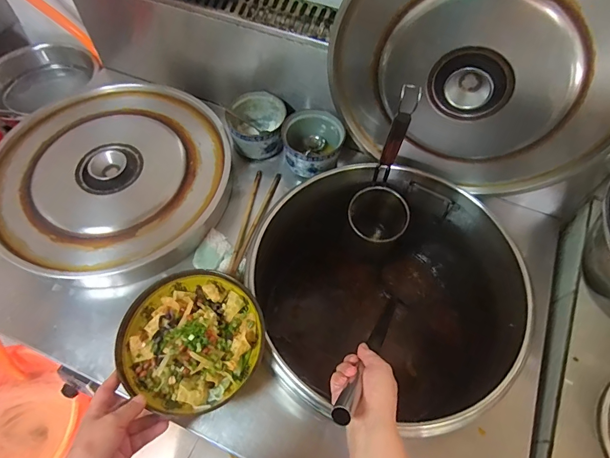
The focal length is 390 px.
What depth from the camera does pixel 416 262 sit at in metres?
0.977

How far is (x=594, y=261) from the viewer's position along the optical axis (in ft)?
2.123

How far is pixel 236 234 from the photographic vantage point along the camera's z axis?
0.751 m

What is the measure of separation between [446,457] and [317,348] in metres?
0.350

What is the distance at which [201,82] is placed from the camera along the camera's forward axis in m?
1.132

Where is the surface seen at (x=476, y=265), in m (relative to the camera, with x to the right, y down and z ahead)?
(0.384, 0.082, 0.892)

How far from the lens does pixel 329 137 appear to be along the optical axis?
874 millimetres

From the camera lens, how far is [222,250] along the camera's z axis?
0.723 metres

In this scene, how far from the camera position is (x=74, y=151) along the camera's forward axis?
78.1 cm

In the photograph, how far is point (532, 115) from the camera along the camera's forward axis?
2.248 ft

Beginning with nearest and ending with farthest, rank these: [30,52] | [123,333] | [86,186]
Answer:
[123,333] → [86,186] → [30,52]

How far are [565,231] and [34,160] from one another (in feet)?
3.681

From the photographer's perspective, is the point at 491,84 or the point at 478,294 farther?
the point at 478,294

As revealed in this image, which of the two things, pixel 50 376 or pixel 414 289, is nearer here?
pixel 414 289

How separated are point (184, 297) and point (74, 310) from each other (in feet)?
0.732

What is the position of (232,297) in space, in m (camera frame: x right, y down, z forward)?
(-0.114, 0.108, 0.618)

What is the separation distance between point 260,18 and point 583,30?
1.681 ft

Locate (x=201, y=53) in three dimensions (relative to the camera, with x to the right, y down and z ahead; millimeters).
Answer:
(-286, -483, 1092)

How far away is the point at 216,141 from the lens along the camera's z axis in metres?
0.816

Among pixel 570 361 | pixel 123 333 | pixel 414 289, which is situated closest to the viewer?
pixel 123 333

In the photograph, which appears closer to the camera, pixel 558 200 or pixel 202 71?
pixel 558 200

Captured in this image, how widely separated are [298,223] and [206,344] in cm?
33.9

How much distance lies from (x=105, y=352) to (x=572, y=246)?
902 mm
